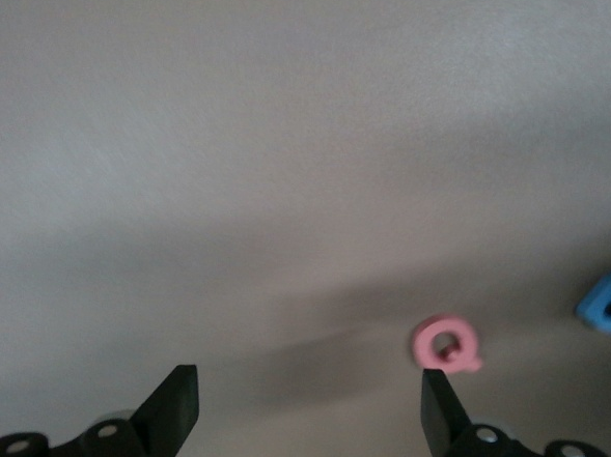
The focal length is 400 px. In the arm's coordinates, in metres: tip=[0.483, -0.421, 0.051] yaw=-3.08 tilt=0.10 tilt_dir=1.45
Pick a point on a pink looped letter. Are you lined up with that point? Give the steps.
Pink looped letter: pixel (448, 343)
Where the gripper would land: (318, 331)
Offset right in the picture ≈ 0.072 m
Offset up in the picture ≈ -0.008 m
Picture right, in the arm's axes = (cos(yaw), sin(yaw)) = (cos(-3.08), sin(-3.08)) = (-0.998, -0.062)
Picture up, in the arm's axes = (-sin(yaw), cos(yaw)) = (0.062, -0.998)
Move = offset right × picture right + offset up × picture up = 0.072 × (-0.998, -0.062) + (-0.008) × (0.062, -0.998) = (-0.072, 0.004) m
Target = tip + move = (0.483, -0.421) + (-0.072, 0.004) = (0.411, -0.417) m
Length of the move = √((-0.072)² + 0.004²) = 0.072 m
Lined up (within 0.02 m)? 0.072 ≥ 0.02, so no
